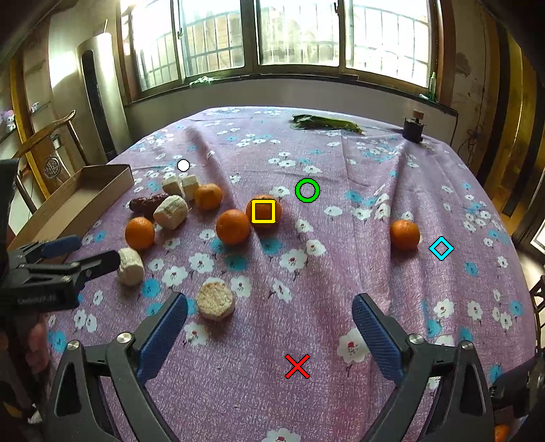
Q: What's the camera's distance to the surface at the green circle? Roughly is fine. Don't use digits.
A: Two hundred sixty millimetres.
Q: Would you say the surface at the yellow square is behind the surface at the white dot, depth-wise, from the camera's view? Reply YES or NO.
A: NO.
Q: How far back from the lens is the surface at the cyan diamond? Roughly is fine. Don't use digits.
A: One hundred seventy-two millimetres.
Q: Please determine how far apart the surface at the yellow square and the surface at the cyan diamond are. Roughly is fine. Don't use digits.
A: Two hundred millimetres.
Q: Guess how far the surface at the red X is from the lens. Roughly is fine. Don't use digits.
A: One hundred seventeen millimetres.
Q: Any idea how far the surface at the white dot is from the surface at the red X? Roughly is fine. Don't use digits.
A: Three hundred fifty-seven millimetres.
